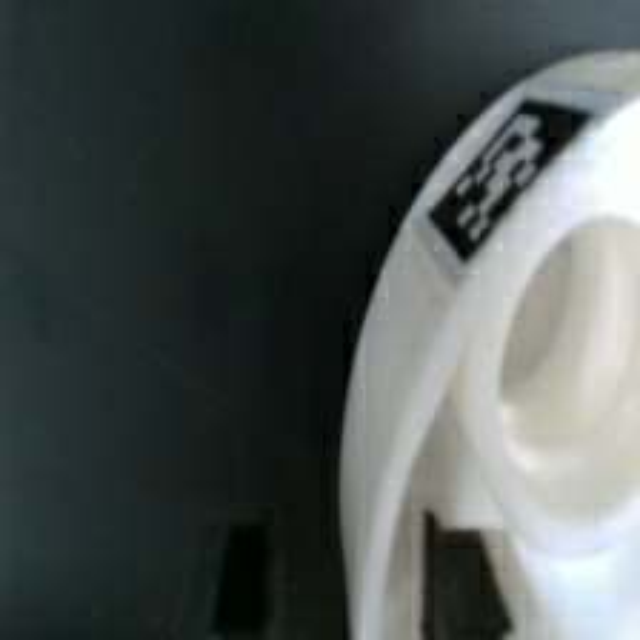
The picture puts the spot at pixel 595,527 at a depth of 8.0 cm.
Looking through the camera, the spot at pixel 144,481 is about 9.4 cm away.
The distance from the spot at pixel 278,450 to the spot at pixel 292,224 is 2.7 cm.
